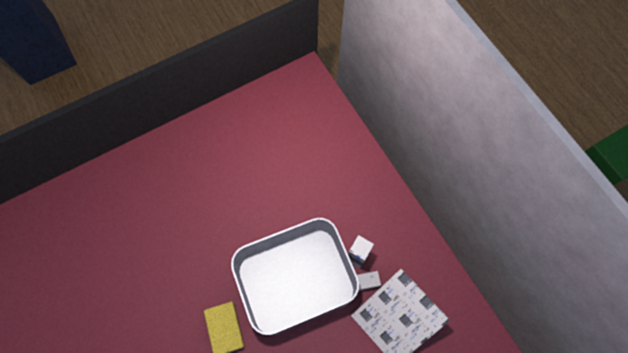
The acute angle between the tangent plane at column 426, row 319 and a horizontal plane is 37°.
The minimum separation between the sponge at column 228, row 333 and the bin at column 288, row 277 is 33 mm.
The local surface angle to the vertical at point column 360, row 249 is 89°.
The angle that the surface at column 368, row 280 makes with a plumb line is 87°.
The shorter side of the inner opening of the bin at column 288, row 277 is 208 mm.
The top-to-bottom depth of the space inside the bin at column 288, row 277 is 119 mm.
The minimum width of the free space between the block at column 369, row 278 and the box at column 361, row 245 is 19 mm.
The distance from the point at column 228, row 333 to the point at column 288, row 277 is 204 mm.
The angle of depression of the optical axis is 70°.
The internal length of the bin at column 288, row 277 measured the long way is 260 mm.
